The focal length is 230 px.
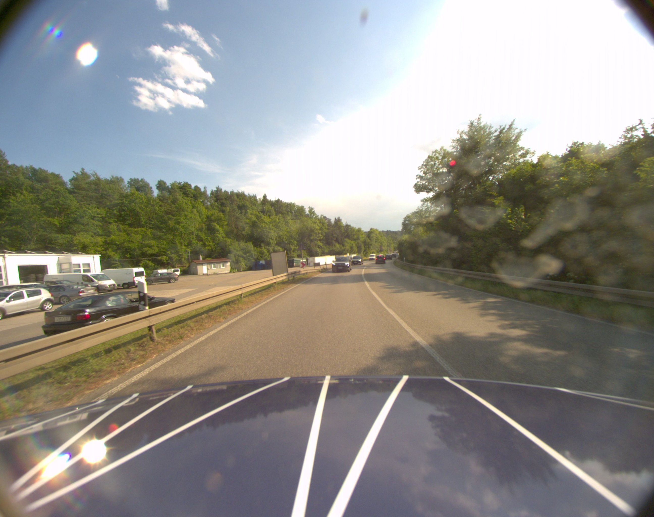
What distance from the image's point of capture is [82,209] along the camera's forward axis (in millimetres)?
50156

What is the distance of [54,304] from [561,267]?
92.5ft

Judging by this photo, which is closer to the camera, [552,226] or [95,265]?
[552,226]

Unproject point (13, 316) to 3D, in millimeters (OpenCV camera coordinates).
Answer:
(-19068, 3368, 13917)

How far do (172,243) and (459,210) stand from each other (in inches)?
2790

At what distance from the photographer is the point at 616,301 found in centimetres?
528

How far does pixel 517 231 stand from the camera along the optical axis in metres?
10.8

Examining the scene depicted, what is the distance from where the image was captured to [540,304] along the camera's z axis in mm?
6820

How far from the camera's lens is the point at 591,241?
895 centimetres

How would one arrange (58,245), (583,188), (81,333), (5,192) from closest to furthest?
(81,333) → (583,188) → (58,245) → (5,192)

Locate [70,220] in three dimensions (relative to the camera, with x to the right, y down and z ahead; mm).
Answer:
(-53700, -8387, 47832)

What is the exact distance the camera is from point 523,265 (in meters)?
10.2

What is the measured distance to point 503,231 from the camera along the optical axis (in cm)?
1141

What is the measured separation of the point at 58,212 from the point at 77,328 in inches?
3069

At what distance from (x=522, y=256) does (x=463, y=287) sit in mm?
2786

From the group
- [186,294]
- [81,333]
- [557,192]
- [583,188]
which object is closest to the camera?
[81,333]

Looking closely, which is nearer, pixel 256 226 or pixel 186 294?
pixel 186 294

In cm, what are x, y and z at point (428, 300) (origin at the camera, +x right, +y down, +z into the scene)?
(364, 143, 834)

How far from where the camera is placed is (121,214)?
190 ft

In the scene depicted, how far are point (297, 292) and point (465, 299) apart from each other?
726 cm

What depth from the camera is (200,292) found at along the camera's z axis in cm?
2050

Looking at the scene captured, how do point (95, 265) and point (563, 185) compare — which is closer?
point (563, 185)

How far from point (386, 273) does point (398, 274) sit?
135 centimetres
